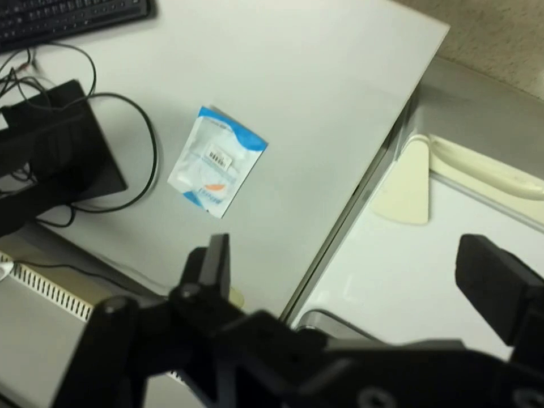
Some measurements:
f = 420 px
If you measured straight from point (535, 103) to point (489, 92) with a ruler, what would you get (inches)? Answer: 8.5 inches.
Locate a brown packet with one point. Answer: Can't see any brown packet.
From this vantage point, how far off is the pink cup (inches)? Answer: Not in view.
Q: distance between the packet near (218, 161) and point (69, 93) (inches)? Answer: 15.3 inches.
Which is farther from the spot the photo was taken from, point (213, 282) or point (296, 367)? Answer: Point (213, 282).
